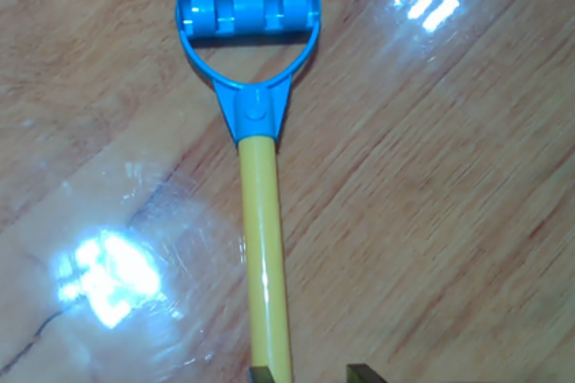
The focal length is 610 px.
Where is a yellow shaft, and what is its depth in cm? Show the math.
Pixel: (262, 222)
Edges: (246, 269), (282, 267)
Span in the image = √((282 - 246)² + (269 - 267)²) = 36 px
Physical span ≈ 1.8 cm
Distance = focal length × physical span / span in the image = 610 × 1.8 / 36 = 30.5 cm
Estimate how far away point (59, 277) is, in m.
0.326
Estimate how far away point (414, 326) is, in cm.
32.5
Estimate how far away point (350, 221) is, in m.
0.333
